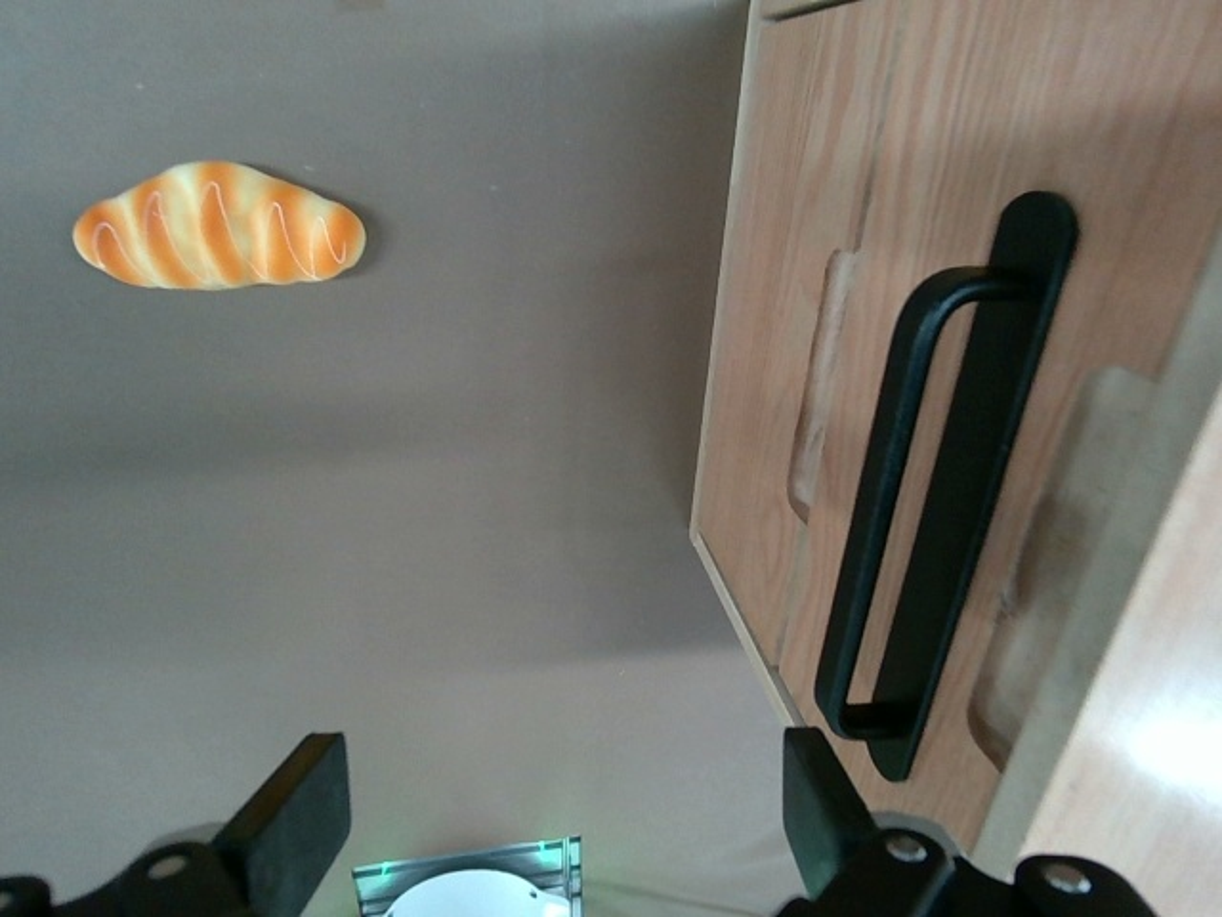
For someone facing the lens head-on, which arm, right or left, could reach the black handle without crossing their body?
Left.
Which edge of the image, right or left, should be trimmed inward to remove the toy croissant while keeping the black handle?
Left.
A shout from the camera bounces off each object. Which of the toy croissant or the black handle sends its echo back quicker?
The black handle.
